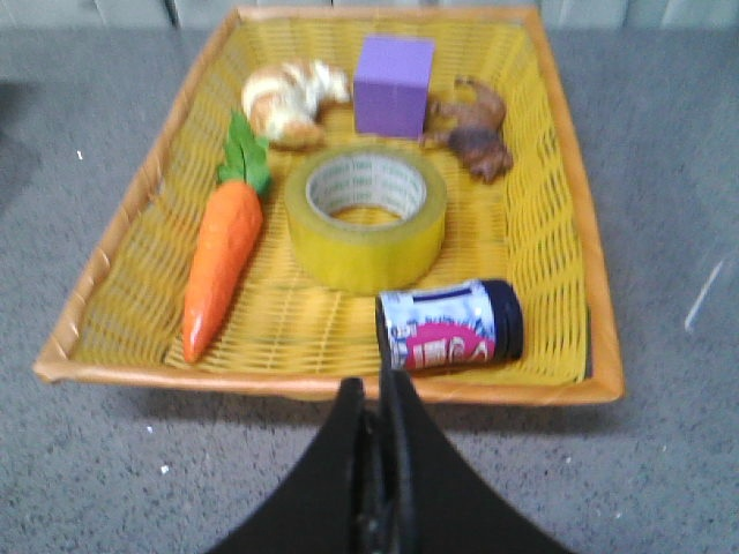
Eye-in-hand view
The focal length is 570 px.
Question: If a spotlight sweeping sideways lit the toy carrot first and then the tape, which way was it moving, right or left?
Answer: right

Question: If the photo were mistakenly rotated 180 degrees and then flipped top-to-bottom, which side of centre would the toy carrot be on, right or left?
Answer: right

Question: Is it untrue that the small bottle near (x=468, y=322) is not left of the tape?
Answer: no

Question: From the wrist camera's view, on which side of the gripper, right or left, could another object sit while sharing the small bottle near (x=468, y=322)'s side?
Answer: right

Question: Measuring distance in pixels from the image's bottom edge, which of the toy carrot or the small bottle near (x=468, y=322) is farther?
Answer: the toy carrot

